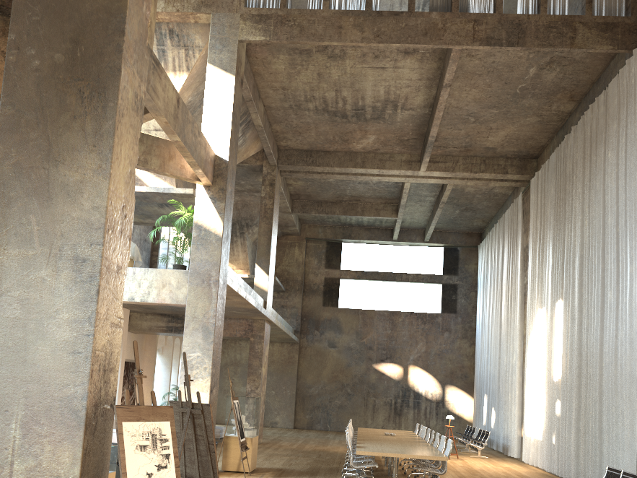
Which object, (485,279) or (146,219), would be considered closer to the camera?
(146,219)

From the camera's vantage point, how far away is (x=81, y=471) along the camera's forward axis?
201 inches

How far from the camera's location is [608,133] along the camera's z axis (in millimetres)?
13817

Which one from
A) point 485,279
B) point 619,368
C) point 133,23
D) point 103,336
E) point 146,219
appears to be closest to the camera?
point 103,336

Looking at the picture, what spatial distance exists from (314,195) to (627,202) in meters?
14.4

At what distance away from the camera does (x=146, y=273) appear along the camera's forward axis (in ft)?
42.6

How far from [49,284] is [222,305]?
738cm

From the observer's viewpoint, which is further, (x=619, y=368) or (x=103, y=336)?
(x=619, y=368)

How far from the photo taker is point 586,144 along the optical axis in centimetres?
1522

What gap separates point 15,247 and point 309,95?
12.4m

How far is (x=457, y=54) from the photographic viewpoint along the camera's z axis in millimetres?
13663

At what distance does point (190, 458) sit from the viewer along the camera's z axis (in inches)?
286

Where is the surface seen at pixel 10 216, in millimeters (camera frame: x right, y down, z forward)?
(-2718, -194, 5681)

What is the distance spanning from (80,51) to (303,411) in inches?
943

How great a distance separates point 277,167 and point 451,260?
11642 millimetres

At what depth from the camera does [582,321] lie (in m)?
14.3

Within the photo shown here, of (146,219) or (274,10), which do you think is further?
(146,219)

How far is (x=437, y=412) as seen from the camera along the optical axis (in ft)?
90.5

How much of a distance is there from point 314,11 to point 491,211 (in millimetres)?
14537

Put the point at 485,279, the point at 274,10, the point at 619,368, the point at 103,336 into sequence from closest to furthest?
the point at 103,336, the point at 619,368, the point at 274,10, the point at 485,279

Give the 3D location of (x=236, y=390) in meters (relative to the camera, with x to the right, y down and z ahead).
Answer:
(-3.73, 6.81, 28.07)

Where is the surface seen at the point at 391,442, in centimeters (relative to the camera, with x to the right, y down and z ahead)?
(155, 432, 1306)

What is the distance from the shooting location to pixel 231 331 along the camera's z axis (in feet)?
64.1
